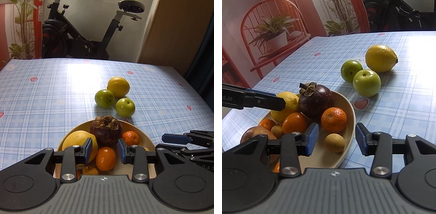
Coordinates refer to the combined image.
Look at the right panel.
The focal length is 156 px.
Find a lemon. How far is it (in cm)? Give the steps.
Location: (289, 100)
Edge pixels: (279, 123), (292, 92)
Size in the image = √((292 − 279)² + (123 − 92)²) = 34 px
Actual size ≈ 5.9 cm
Depth = focal length × actual size / size in the image = 156 × 5.9 / 34 = 27.1 cm
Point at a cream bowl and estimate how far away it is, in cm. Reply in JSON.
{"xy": [353, 117], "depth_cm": 20.8}
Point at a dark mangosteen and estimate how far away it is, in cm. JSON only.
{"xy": [315, 101], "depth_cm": 23.4}
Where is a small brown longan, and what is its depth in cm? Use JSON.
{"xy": [334, 143], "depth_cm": 15.7}
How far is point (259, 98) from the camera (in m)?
0.17
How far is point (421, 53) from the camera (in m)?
0.31
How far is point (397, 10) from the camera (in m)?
1.03
